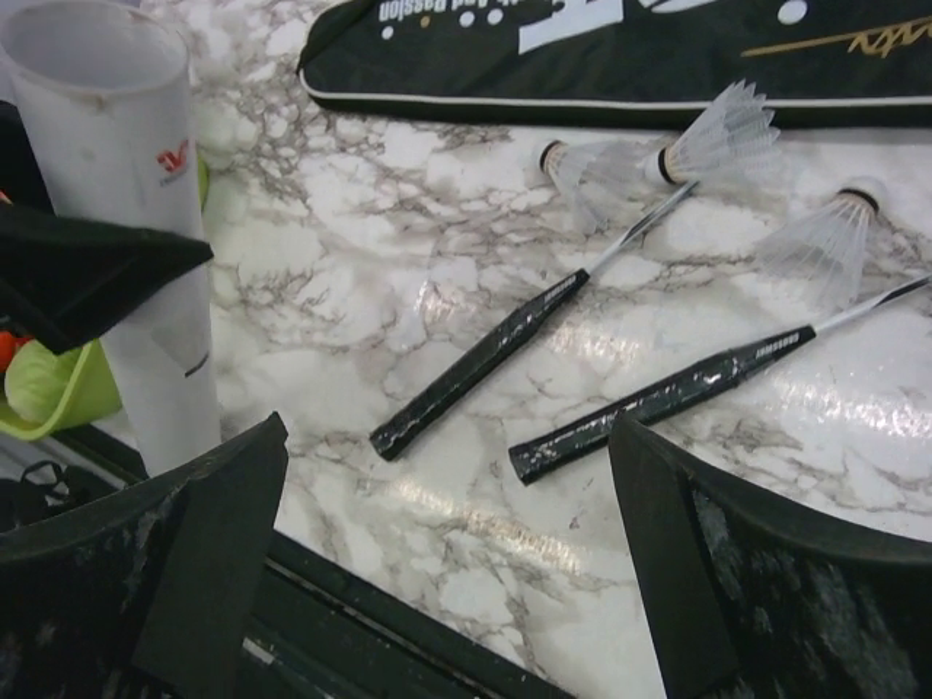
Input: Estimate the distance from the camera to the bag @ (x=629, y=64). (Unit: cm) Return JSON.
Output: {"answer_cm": 41.1}
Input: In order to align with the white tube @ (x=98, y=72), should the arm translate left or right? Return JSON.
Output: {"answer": "left"}
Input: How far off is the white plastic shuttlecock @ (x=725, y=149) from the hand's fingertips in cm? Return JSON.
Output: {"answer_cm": 29.9}
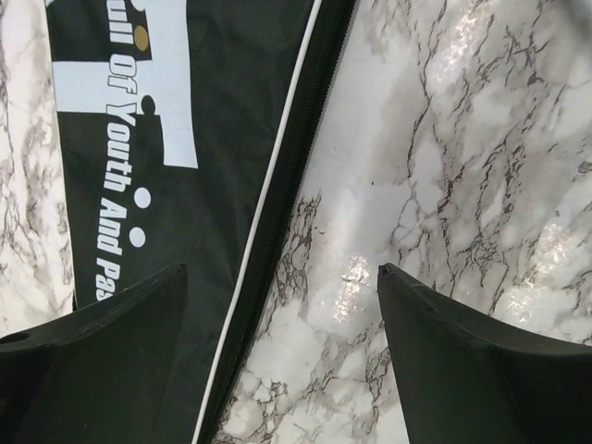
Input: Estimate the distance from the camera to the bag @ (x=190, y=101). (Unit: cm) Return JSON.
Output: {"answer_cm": 18.8}
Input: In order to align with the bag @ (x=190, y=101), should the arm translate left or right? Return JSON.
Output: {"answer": "left"}
